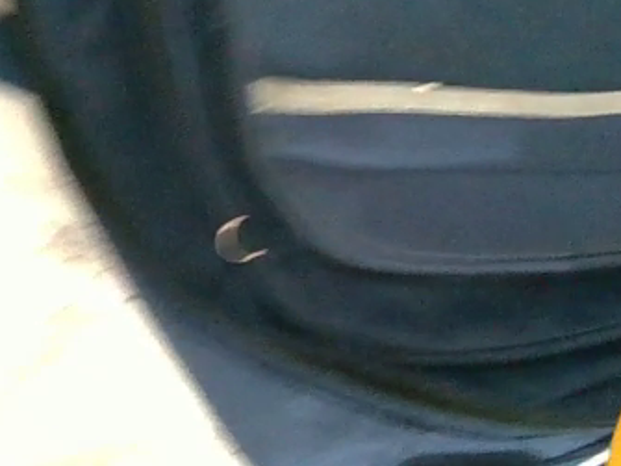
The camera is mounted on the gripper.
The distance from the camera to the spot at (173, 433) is 0.24 m.
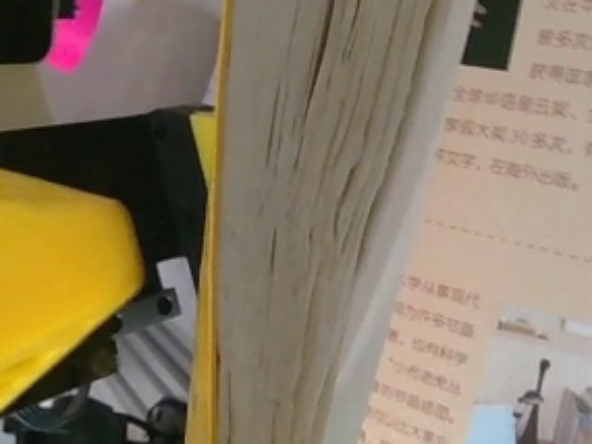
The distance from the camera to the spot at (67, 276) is 0.13 m.
